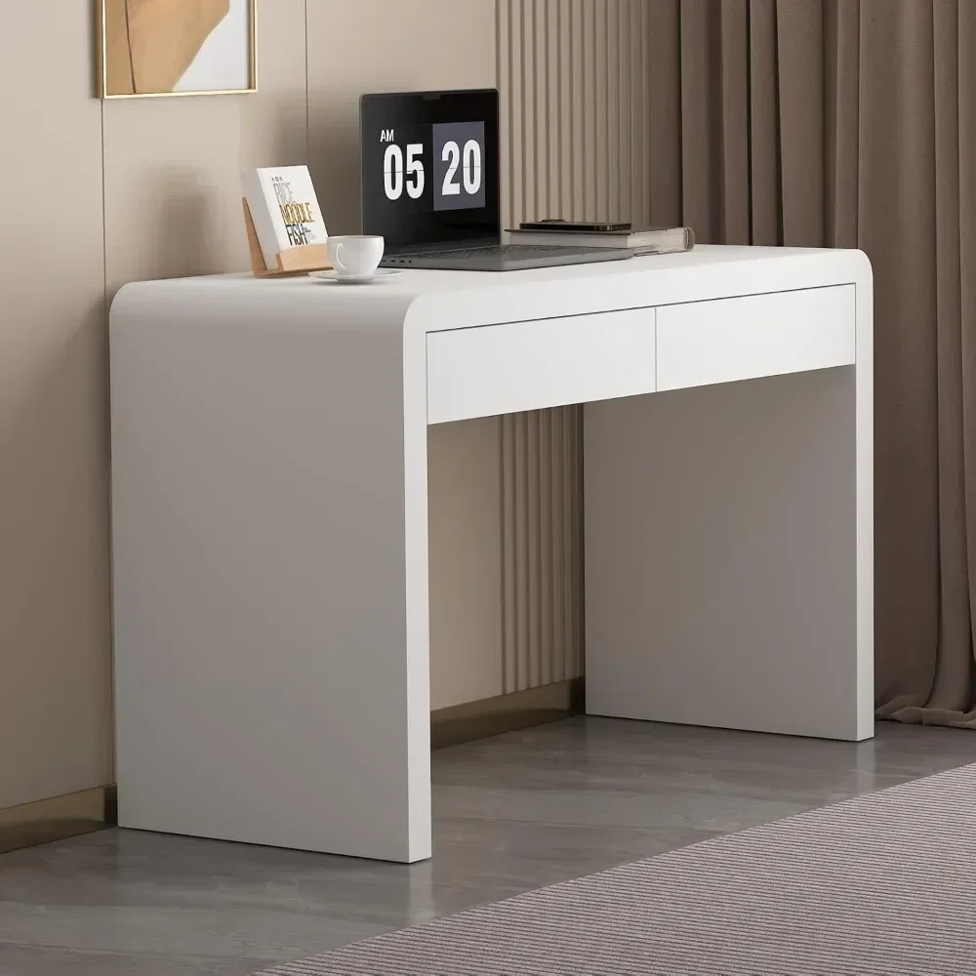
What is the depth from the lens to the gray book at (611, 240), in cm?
495.3
